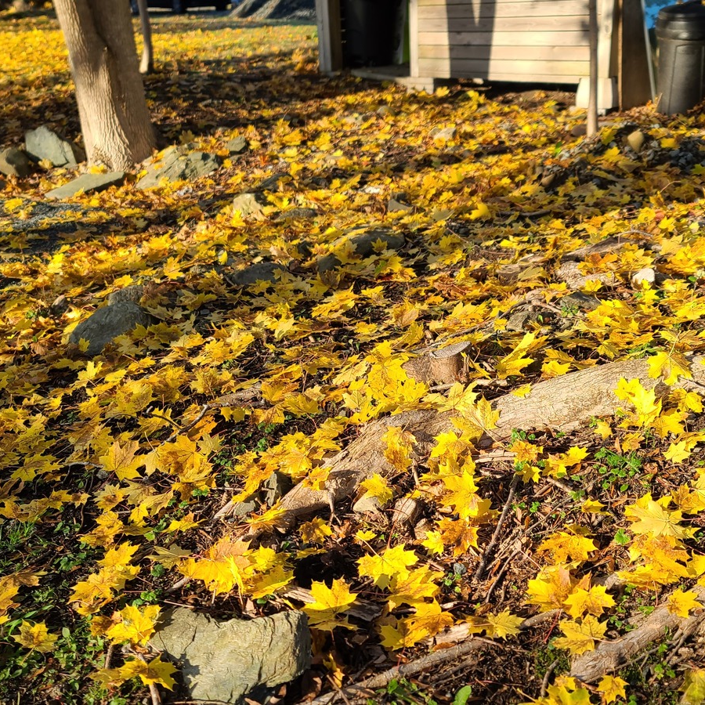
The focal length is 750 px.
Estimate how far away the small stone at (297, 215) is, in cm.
577.7
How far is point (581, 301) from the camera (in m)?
3.371
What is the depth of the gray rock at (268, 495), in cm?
253.1
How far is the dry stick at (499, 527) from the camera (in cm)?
219.3
